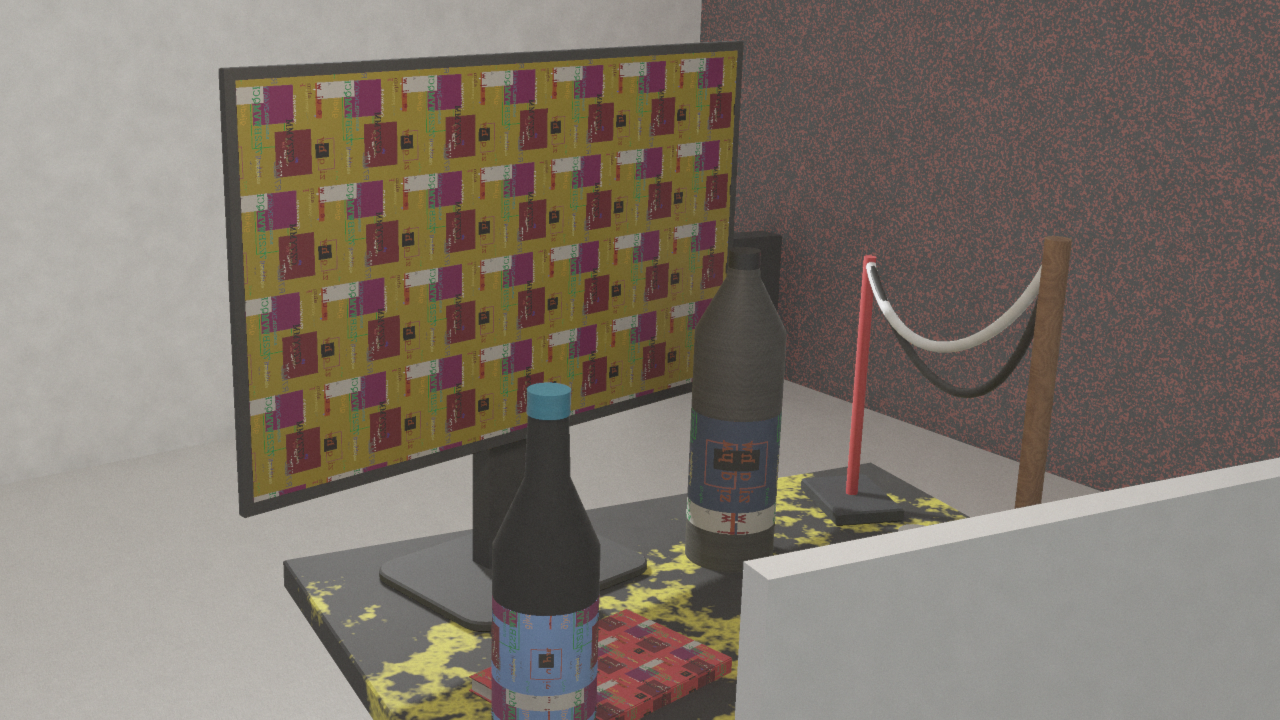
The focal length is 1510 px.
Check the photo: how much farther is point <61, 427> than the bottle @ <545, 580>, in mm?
2623 mm.

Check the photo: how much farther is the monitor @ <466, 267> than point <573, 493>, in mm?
277 mm.

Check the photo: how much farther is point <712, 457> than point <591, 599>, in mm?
391 mm.

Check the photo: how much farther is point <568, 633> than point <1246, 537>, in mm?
267 mm.

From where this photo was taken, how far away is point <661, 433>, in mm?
4091 mm.

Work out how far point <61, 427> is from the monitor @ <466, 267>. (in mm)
2657 mm.

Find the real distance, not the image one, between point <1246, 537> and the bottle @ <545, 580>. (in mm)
455 mm.

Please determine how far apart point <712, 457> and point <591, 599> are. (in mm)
411 mm.

